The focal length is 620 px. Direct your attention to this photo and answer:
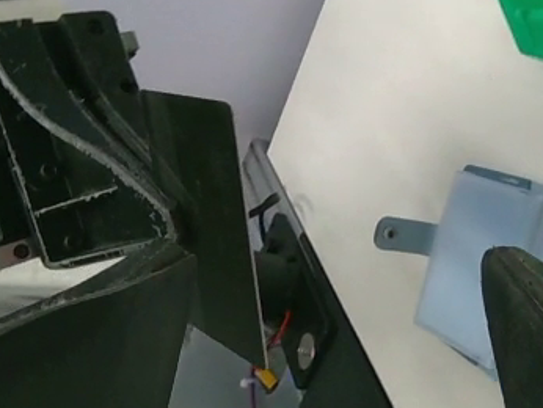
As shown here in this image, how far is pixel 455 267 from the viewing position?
33.5 centimetres

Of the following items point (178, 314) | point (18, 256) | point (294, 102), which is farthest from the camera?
point (294, 102)

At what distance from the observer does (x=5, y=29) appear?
0.249 metres

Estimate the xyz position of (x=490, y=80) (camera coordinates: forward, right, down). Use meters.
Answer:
(0.364, 0.135, -0.076)

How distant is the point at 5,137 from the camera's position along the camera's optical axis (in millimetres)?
252

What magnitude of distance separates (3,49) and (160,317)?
16.4 cm

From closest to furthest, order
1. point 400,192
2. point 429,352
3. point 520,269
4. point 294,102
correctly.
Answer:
point 520,269 → point 429,352 → point 400,192 → point 294,102

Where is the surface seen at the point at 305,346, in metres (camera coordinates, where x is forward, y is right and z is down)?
(0.516, 0.029, 0.117)

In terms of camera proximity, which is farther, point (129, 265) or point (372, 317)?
point (372, 317)

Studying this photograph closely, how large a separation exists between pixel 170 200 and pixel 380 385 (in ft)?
0.855

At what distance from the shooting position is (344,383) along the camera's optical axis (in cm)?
45.0

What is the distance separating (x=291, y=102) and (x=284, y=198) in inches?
5.07

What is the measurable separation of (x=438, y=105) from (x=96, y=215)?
257 millimetres

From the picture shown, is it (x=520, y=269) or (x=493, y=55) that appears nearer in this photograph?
(x=520, y=269)

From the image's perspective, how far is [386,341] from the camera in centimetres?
41.3

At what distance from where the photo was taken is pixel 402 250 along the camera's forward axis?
383 millimetres

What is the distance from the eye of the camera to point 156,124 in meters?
0.206

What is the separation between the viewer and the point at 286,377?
55.2 cm

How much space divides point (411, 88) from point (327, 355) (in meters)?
0.217

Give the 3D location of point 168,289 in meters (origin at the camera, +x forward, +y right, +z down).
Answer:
(0.132, -0.021, 0.018)

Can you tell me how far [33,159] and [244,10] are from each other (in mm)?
539

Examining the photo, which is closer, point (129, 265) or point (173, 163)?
point (129, 265)

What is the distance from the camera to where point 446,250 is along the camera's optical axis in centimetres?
34.2
